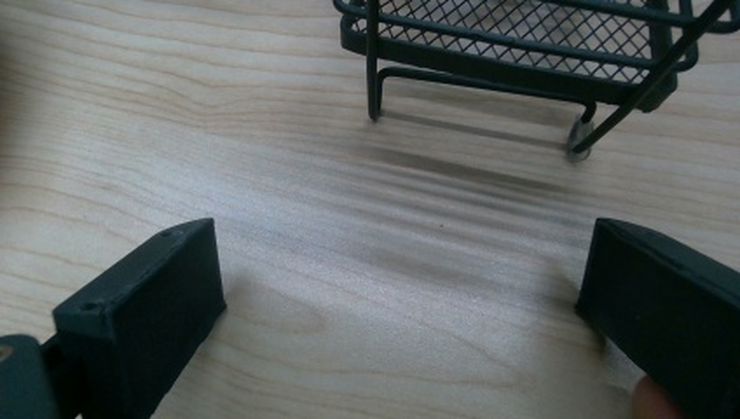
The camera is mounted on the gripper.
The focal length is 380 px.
How far off is the spot at pixel 578,157 from whoever took this picture (inches)? Roughly is fine.
5
How far off is the spot at pixel 322,68 from the spot at pixel 589,112 (inches)? Roughly is fine.
3
farther from camera: the spot at pixel 322,68 or the spot at pixel 451,199?
spot at pixel 322,68
Work out how far the spot at pixel 320,325 is from the camera's viewpoint. (in inches) Roughly is fine.
4
The spot at pixel 175,82 closer than the spot at pixel 589,112? True or false?
false
Looking at this photo, what's the depth of the spot at pixel 683,187 (inches)? Roughly is fine.
4
